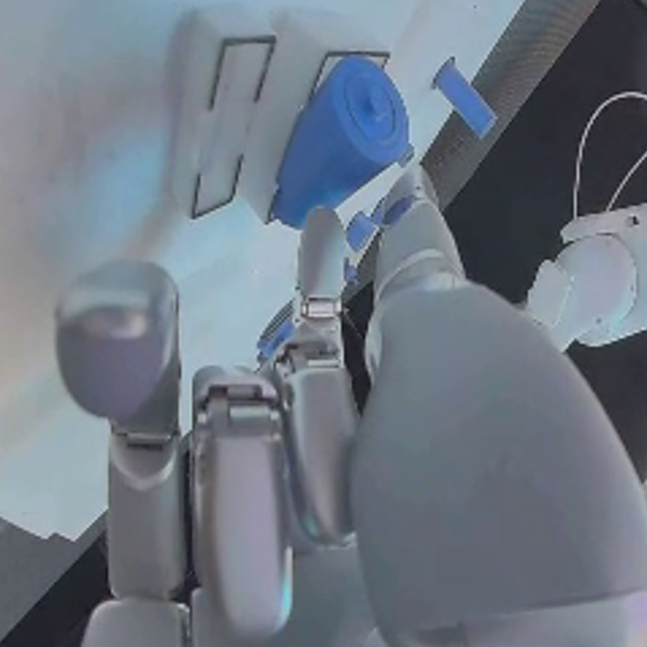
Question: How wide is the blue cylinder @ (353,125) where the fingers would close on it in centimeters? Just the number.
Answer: 3.0

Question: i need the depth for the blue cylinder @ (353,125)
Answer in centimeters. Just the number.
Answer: 11.1

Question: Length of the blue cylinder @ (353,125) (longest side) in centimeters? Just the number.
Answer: 5.9

